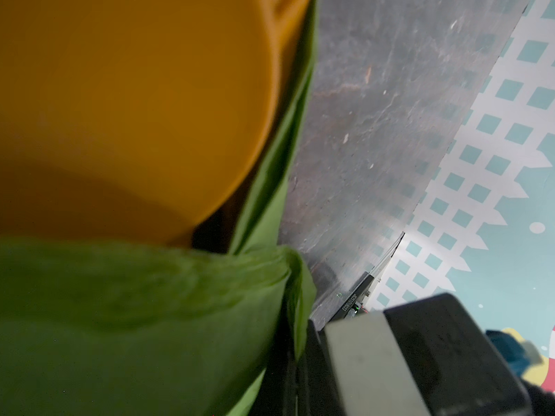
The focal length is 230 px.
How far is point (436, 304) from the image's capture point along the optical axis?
7.0 centimetres

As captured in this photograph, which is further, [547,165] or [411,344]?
[547,165]

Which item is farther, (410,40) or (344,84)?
(410,40)

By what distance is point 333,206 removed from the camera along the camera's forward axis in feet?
0.430

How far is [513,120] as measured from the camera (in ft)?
1.306

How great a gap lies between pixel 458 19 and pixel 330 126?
133 millimetres

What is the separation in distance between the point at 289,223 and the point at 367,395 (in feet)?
0.197

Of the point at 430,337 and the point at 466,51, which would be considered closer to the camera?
the point at 430,337

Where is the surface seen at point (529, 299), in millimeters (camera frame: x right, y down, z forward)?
(505, 171, 431)

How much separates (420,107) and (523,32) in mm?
446

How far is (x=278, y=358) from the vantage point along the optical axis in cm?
7.3

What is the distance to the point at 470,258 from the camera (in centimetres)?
48.7

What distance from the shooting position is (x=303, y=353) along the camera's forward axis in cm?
7.4

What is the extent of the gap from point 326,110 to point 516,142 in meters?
0.547

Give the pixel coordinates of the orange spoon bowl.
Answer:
(110,118)

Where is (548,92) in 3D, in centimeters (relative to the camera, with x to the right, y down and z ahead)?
(47.2, -18.8, 36.1)

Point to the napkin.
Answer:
(121, 324)

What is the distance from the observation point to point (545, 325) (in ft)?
1.386

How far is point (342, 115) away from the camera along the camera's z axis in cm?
9.0
